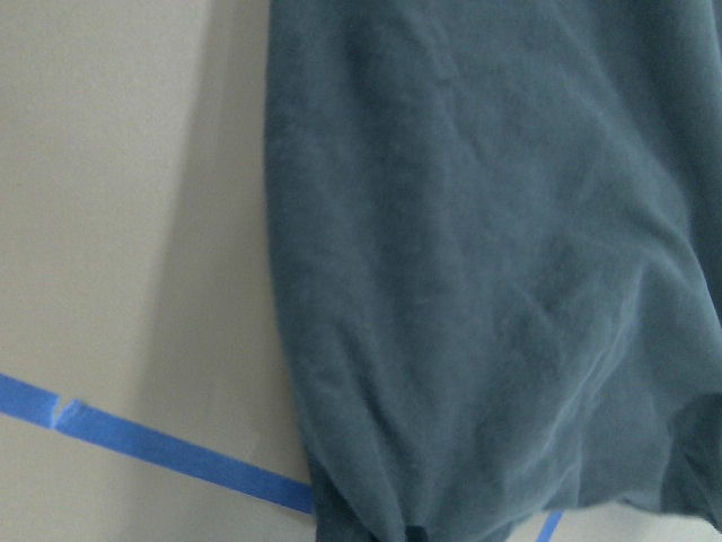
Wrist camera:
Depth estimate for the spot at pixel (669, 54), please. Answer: approximately 23.7 centimeters
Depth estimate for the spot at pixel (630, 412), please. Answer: approximately 26.6 centimeters
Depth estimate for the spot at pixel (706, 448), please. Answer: approximately 27.8 centimeters
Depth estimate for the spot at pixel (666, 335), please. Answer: approximately 26.3 centimeters
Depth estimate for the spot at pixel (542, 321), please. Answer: approximately 20.8 centimeters
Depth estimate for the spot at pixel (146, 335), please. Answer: approximately 15.6 centimeters
